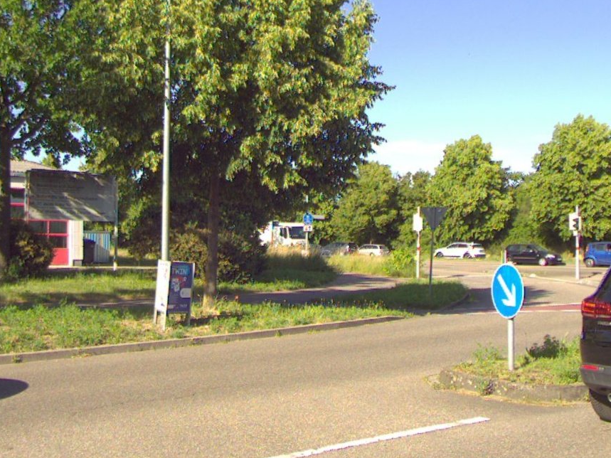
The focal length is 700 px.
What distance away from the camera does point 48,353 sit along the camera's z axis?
9856 mm

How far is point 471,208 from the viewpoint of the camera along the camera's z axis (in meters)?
72.6

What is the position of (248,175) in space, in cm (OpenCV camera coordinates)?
(-120, -106, 1436)

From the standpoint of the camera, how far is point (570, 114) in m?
67.2

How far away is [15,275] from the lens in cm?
1922

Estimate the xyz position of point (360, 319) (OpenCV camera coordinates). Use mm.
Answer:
(1151, 1862, 15270)

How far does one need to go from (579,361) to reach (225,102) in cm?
851

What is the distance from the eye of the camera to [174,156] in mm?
14079

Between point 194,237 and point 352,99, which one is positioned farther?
point 194,237

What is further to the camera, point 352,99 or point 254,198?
point 254,198

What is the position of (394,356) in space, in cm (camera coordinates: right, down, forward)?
(122, 173, 1010)

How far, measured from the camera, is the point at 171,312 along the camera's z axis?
1341 centimetres

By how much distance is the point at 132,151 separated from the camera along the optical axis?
12.8m

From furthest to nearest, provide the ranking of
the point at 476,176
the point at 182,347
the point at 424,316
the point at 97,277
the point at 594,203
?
1. the point at 476,176
2. the point at 594,203
3. the point at 97,277
4. the point at 424,316
5. the point at 182,347

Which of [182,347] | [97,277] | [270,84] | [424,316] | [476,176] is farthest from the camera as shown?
[476,176]

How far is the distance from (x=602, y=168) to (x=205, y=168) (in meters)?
58.2

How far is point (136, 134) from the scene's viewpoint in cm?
1412

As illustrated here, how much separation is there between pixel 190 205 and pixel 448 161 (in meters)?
52.3

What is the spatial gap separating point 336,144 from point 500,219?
6090 centimetres

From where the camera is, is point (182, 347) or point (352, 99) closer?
point (182, 347)

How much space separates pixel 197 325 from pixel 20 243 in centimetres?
961

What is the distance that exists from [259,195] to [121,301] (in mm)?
3890

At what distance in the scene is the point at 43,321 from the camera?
445 inches
